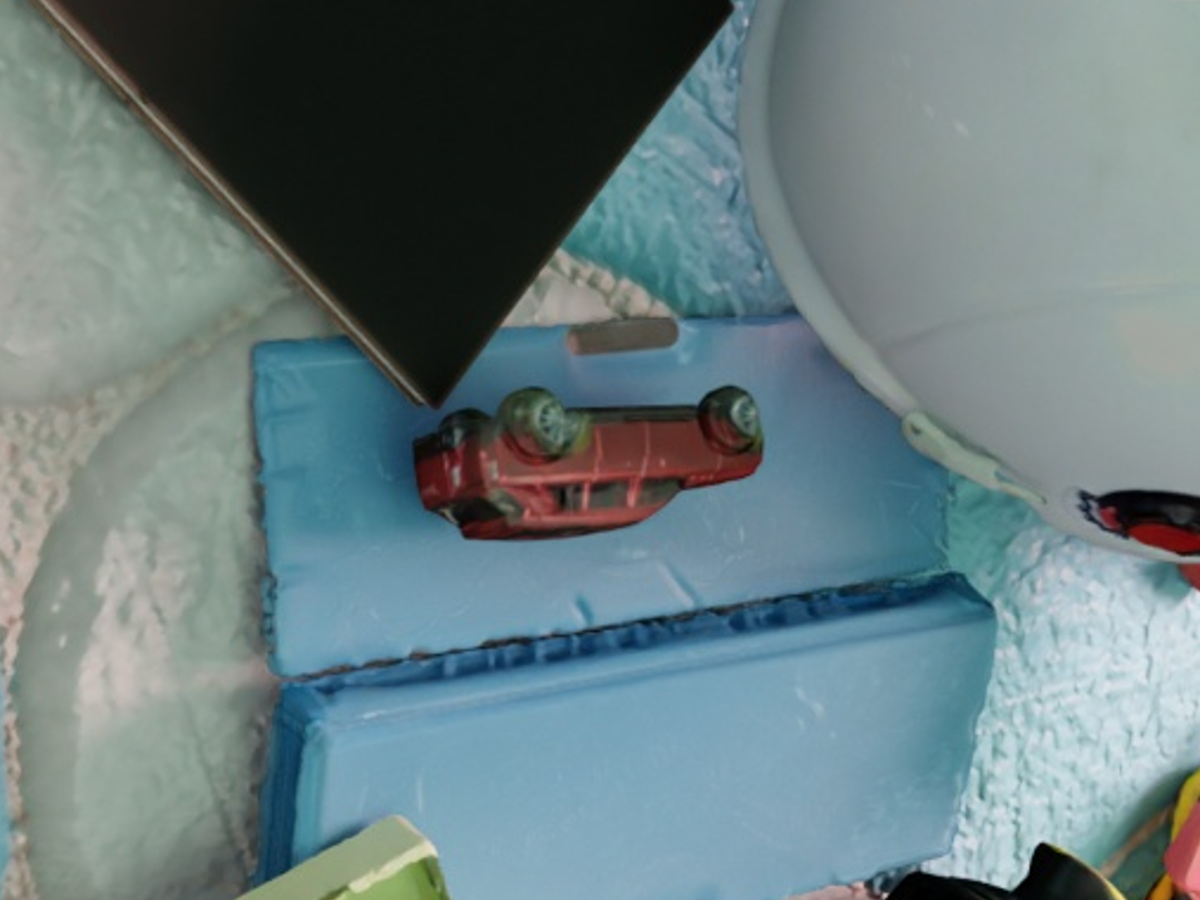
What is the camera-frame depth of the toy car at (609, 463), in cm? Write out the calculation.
Edge pixels: (413, 469), (763, 452)
Physical size across the line of sight ~ 8.7 cm
Size in the image = sqrt((763 - 413)**2 + (469 - 452)**2) = 350 px
Focal length ~ 2170 px
Distance = focal length * physical size / size in the image = 2170 * 8.7 / 350 = 53.9 cm
